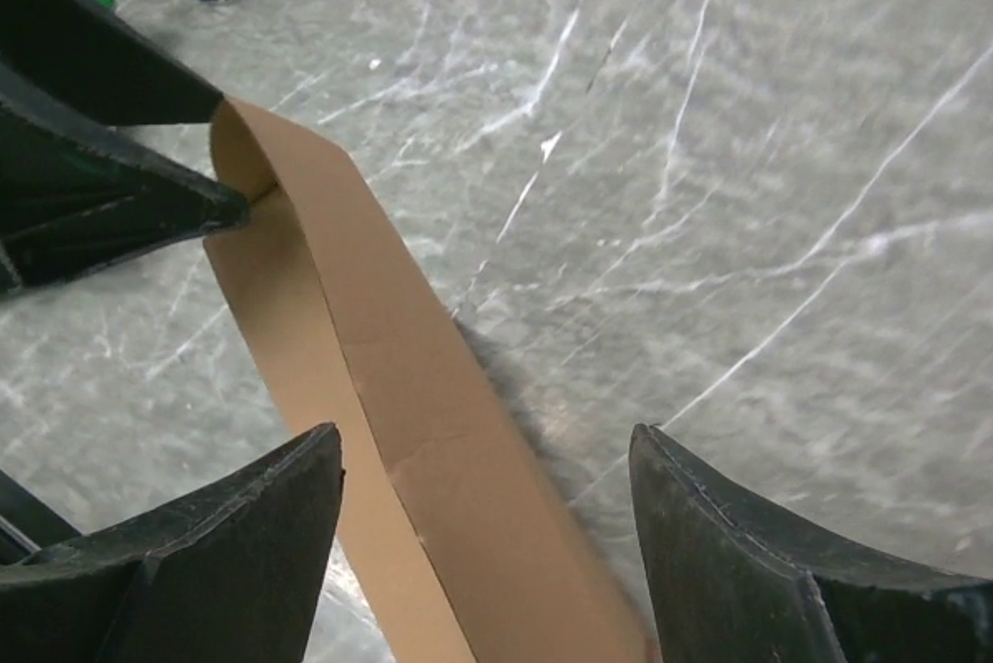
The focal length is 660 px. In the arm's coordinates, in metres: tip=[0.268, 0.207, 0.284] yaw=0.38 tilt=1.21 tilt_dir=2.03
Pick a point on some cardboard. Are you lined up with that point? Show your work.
Cardboard: pixel (518, 642)
Going straight down, the gripper lands at: (600, 528)
Error right in the picture: about -0.004 m
Error up in the picture: about -0.047 m
Picture right, in the arm's axes = (cos(yaw), sin(yaw)) = (cos(0.38), sin(0.38)) = (0.929, 0.371)
Picture up, in the arm's axes = (-sin(yaw), cos(yaw)) = (-0.371, 0.929)
Move = error right * picture right + error up * picture up = -0.004 * (0.929, 0.371) + (-0.047) * (-0.371, 0.929) = (0.014, -0.045) m
Goal = tip + move = (0.268, 0.207) + (0.014, -0.045) = (0.282, 0.162) m
Distance to move = sqrt(0.014^2 + (-0.045)^2) = 0.047 m
Lined up (within 0.02 m)? 0.047 >= 0.02, so no
